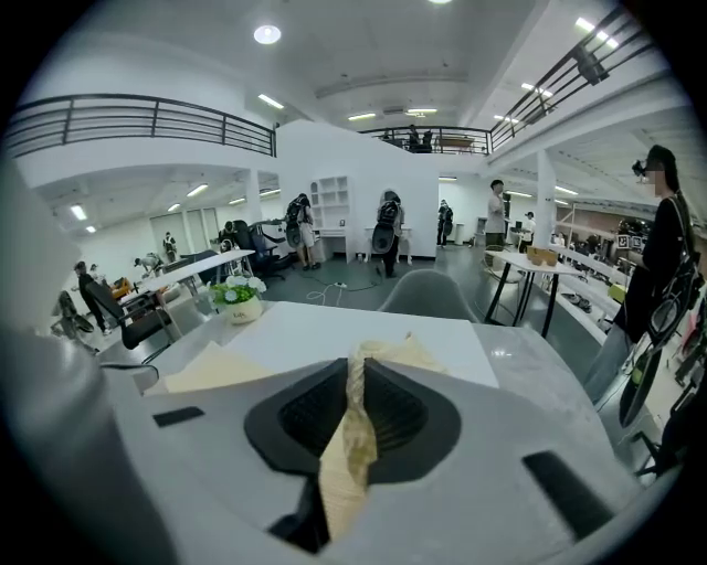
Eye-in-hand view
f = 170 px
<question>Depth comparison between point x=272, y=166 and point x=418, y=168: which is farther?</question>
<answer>Point x=272, y=166.</answer>
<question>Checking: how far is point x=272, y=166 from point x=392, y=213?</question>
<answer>3.7 m.</answer>
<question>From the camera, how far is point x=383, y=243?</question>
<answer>2.4 m.</answer>
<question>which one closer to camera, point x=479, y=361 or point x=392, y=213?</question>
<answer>Point x=479, y=361.</answer>
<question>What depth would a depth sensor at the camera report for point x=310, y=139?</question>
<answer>3.3 m.</answer>
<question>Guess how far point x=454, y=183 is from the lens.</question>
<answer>4.5 m.</answer>
